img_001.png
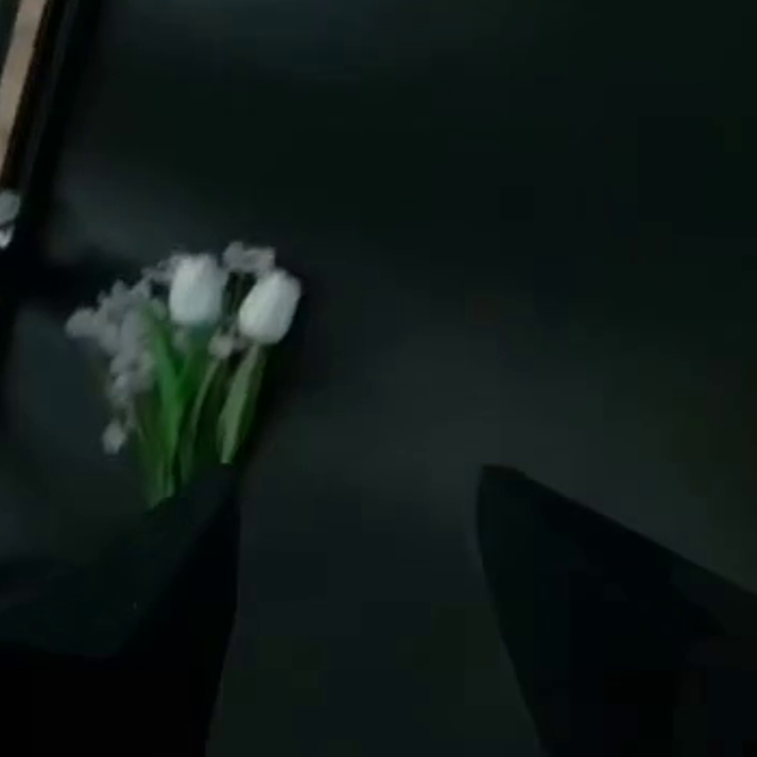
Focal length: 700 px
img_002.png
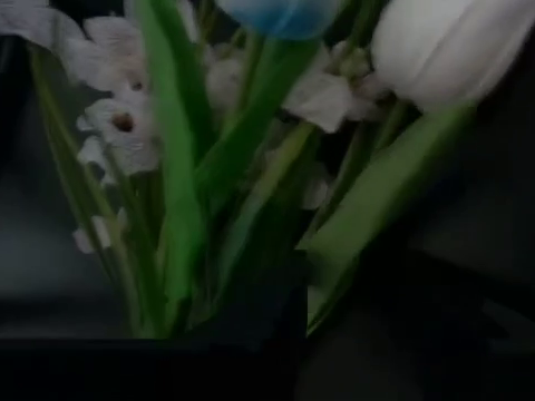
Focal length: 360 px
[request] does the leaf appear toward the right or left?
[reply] Right.
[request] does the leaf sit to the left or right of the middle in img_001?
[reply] Left.
